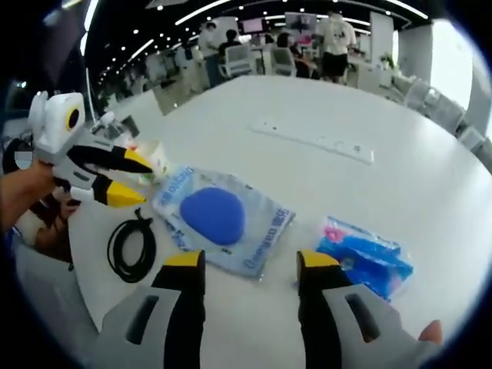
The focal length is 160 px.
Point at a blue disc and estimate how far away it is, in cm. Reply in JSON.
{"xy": [212, 211], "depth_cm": 22.6}
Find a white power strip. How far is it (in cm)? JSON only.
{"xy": [344, 147], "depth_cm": 29.8}
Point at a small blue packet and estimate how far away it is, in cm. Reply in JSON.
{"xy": [243, 257], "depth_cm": 17.5}
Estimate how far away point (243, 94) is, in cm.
60.0
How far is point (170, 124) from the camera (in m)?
0.51
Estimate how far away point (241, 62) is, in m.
2.23
